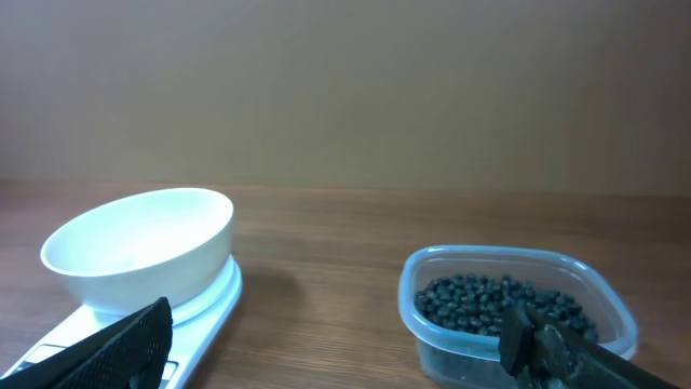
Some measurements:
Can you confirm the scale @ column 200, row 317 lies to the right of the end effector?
No.
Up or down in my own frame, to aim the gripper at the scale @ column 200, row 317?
down
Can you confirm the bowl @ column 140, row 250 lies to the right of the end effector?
No.
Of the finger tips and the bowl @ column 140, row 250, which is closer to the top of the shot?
The bowl @ column 140, row 250.
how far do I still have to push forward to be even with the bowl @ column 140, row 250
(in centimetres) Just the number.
26.0
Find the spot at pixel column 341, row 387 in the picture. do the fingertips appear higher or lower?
Higher.
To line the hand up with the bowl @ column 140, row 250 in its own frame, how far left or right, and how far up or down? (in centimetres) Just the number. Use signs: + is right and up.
-23.0, -15.1
